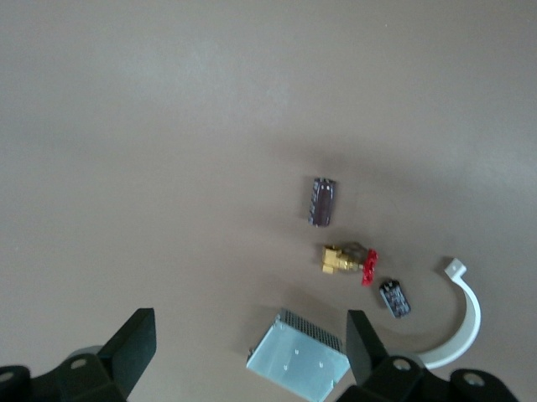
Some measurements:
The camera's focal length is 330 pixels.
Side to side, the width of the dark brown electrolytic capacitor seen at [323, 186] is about 28 mm.
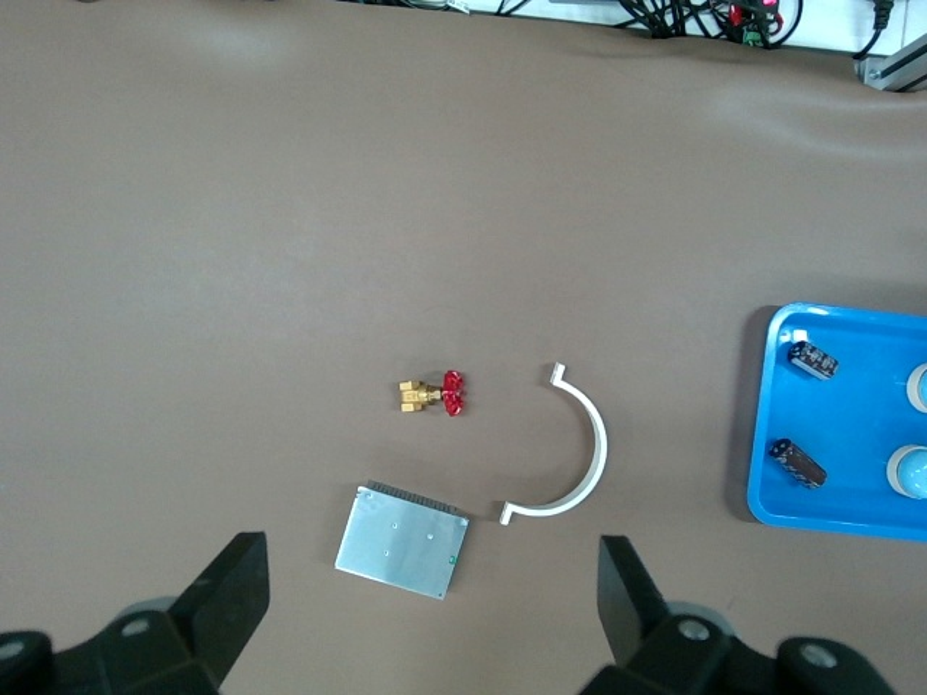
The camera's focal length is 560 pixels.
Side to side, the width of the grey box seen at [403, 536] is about 129 mm.
